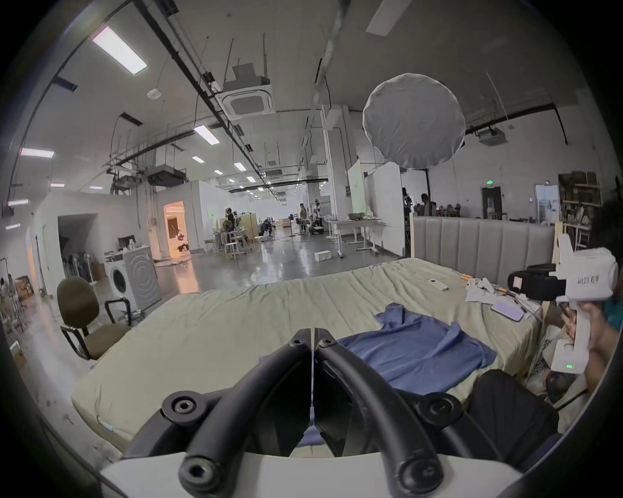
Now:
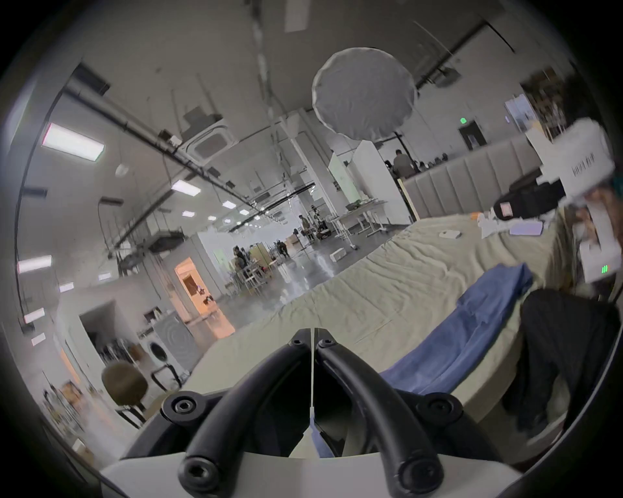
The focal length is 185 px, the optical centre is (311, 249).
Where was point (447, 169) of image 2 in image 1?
[460, 223]
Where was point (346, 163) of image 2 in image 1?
[365, 174]
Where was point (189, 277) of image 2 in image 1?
[174, 219]
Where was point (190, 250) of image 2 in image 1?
[185, 194]
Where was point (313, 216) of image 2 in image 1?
[313, 210]
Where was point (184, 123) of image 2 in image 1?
[231, 74]
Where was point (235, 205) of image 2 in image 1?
[245, 169]
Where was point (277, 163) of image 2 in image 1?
[301, 146]
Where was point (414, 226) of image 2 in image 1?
[407, 261]
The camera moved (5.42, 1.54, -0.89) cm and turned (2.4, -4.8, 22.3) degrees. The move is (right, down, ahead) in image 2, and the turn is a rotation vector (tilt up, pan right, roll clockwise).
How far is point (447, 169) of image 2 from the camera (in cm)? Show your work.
Match in image 1: (460, 223)
Lens distortion: too large to triangulate
Depth by eye ≈ 85.6 cm
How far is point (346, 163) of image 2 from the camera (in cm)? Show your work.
Match in image 1: (365, 174)
Lens distortion: too large to triangulate
Depth by eye ≈ 446.4 cm
